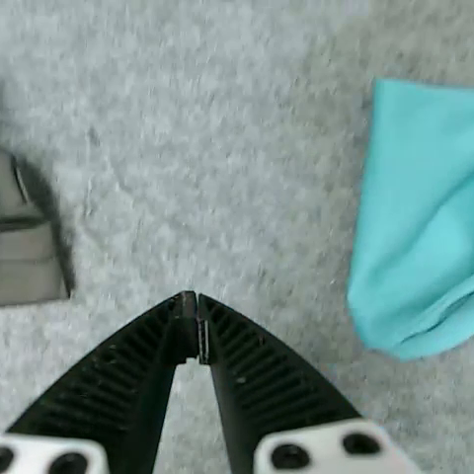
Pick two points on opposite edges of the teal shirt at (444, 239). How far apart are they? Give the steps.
Real span: about 13.1 cm
Endpoints: (444, 87), (444, 350)
Span in the image = 350 - 87 = 263 px
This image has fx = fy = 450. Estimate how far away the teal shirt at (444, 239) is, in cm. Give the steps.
Depth = focal length * real span / span in the image = 450 * 13.1 / 263 = 22.4 cm
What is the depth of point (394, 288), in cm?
23.1
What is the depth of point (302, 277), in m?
0.24
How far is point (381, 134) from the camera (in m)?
0.21
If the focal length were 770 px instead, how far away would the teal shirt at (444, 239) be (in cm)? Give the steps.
Depth = focal length * real span / span in the image = 770 * 13.1 / 263 = 38.4 cm
